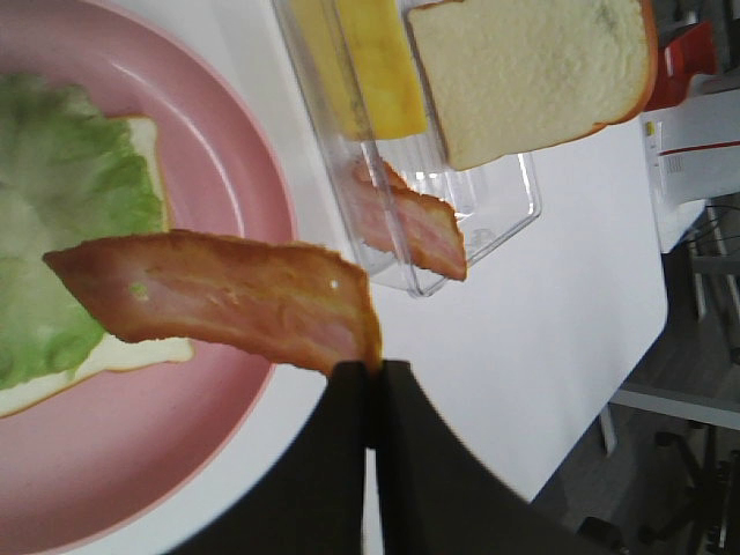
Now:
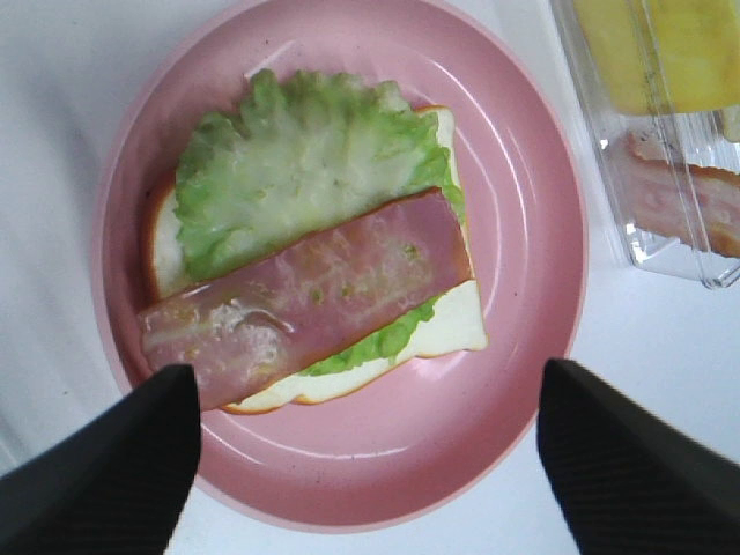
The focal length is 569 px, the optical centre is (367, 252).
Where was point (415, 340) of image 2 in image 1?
[99, 353]
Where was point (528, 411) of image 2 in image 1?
[238, 418]
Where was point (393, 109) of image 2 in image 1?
[80, 113]
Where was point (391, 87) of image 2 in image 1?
[77, 91]
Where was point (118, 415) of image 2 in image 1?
on the gripper
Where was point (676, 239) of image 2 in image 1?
[391, 254]
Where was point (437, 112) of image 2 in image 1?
[130, 120]
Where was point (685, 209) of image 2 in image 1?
[390, 226]
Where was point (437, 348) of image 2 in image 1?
[130, 361]
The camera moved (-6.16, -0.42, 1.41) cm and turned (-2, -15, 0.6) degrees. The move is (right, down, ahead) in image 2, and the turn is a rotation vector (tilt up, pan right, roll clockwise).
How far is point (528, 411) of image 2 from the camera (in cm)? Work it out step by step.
Match in image 1: (238, 418)
Lens distortion: small
With the camera's turn undone = (238, 418) rotated by (2, 15, -0.6) degrees = (391, 393)
Shift in x = 391 - 528 = -137 px
Pixels from centre = 391 - 367 = 24 px
Depth = (focal length × move right - pixels from centre × move ahead) / shift = (569 × (-6.16) - 24 × 1.41) / (-137) = (-3505.04 - 33.84) / (-137) = -3538.88 / (-137) = 25.8 cm
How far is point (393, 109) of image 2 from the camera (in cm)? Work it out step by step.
Match in image 1: (80, 113)
Lens distortion: small
With the camera's turn undone = (80, 113) rotated by (2, 15, -0.6) degrees = (246, 107)
Shift in x = 246 - 393 = -147 px
Pixels from centre = 246 - 367 = -121 px
Depth = (focal length × move right - pixels from centre × move ahead) / shift = (569 × (-6.16) - (-121) × 1.41) / (-147) = (-3505.04 - (-170.61)) / (-147) = -3334.43 / (-147) = 22.7 cm
